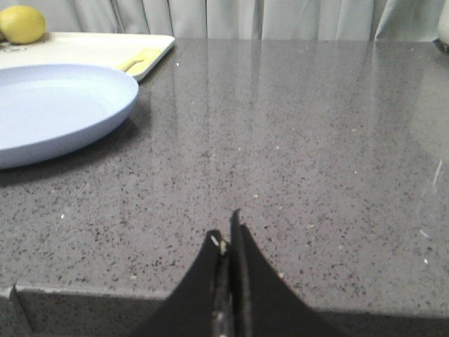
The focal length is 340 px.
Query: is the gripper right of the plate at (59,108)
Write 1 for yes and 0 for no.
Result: 1
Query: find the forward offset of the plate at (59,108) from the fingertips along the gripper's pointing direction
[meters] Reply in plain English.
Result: The gripper's remaining advance to be level with the plate at (59,108) is 0.280 meters.
